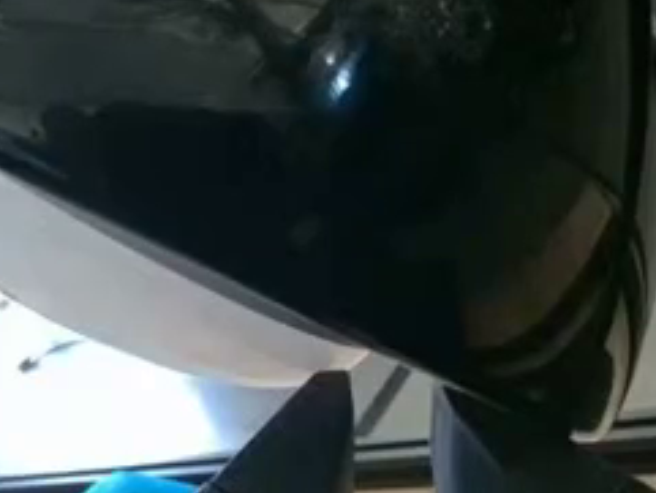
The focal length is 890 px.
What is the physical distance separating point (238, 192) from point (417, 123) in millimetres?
19

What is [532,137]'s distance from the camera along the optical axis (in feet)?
0.294

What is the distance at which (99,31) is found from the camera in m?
0.082

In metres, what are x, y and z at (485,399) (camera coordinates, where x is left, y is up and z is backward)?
(-0.016, -0.016, -0.092)

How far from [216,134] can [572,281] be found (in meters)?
0.040

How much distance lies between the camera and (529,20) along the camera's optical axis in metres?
0.089

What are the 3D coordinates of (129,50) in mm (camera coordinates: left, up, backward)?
(18, 18, -83)

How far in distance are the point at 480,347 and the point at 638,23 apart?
3.7cm

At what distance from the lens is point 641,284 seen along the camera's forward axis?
97mm

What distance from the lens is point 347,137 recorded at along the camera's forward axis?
85mm

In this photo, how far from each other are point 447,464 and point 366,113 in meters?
0.040

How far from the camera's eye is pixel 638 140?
0.094 m

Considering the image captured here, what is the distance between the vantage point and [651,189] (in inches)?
3.79

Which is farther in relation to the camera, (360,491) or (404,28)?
(360,491)

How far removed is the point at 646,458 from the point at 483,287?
0.338m

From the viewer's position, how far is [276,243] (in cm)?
8.4

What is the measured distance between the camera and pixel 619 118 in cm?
9.2

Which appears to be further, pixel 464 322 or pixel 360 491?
pixel 360 491

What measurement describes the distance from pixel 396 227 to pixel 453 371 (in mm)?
16

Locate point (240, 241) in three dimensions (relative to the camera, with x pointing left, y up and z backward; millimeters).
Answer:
(8, 0, -84)
